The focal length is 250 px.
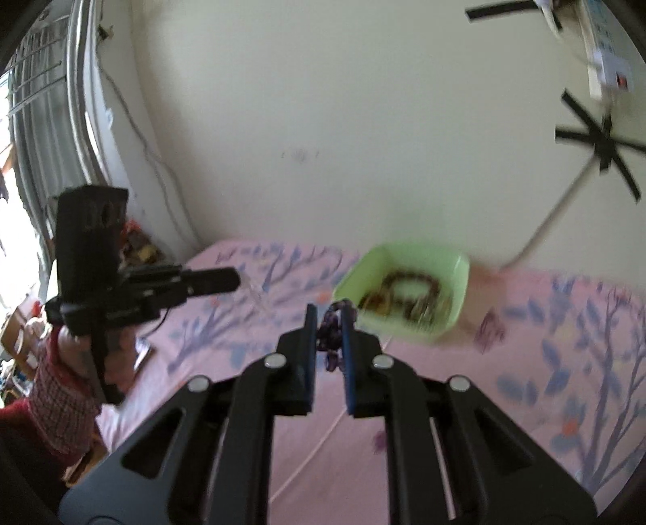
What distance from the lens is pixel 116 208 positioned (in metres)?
0.163

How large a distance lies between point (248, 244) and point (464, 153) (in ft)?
1.852

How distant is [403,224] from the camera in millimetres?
403

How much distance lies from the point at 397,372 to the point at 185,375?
0.392 m

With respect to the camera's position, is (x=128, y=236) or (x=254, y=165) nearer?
(x=254, y=165)

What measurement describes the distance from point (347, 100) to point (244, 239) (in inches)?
19.20

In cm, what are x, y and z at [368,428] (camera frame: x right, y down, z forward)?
(4.4, 18.8, 21.9)

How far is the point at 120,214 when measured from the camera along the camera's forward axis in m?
0.172

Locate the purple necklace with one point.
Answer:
(332, 327)

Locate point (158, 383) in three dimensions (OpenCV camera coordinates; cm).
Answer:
(-29.0, 22.1, 31.2)

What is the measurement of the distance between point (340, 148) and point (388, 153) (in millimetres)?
81

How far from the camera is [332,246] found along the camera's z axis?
0.524 metres

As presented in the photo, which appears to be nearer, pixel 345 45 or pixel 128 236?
pixel 345 45

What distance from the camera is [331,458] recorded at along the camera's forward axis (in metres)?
0.196

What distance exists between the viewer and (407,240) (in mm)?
417

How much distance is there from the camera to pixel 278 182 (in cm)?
49.0

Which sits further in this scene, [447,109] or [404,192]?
[404,192]

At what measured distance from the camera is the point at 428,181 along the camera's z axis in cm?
33.6
